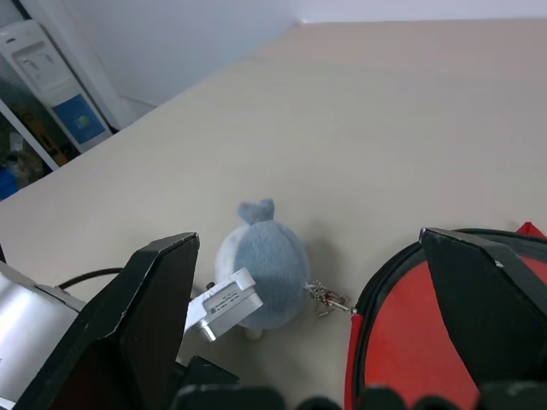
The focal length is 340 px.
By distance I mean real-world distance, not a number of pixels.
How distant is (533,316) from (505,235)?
0.611 feet

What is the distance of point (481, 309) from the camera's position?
73mm

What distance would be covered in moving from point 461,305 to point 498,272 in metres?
0.016

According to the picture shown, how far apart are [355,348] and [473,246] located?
12.6 cm

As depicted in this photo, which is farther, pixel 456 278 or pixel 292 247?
pixel 292 247

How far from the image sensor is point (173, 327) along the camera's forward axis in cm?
7.9

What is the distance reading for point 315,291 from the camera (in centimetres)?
25.0

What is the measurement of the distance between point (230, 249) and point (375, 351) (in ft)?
0.355

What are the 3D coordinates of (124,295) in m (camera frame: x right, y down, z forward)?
(-0.028, 0.017, 0.064)

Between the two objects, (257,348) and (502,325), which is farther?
(257,348)

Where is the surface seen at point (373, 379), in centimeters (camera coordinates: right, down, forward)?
(5.4, 9.1, 17.4)

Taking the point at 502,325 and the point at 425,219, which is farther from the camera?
the point at 425,219

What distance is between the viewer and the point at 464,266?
0.080 meters

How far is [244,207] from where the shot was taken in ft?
0.864

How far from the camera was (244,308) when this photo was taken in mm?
190

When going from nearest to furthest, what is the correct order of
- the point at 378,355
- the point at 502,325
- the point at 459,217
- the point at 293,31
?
the point at 502,325, the point at 378,355, the point at 459,217, the point at 293,31

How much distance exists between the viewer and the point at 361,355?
180 mm

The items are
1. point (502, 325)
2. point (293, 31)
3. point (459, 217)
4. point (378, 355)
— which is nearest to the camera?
point (502, 325)

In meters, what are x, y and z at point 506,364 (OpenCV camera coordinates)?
(0.046, 0.031, 0.065)

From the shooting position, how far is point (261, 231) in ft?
0.748

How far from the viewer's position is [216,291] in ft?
0.622

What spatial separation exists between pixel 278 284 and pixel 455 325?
0.467ft
